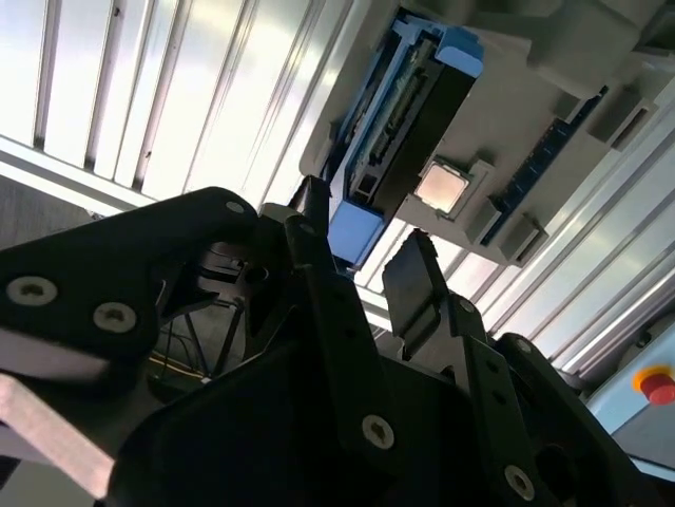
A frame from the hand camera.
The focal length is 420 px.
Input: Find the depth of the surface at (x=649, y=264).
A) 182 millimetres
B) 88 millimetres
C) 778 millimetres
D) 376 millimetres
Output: D
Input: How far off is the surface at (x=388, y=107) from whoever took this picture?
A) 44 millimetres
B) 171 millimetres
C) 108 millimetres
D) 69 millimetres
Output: B
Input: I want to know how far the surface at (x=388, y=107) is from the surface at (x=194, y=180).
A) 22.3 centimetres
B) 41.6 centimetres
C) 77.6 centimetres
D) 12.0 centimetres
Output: A
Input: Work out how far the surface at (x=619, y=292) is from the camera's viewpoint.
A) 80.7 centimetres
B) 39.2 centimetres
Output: B
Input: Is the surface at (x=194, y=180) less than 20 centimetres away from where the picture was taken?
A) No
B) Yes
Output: A
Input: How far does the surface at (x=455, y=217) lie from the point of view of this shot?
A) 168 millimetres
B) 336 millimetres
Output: B
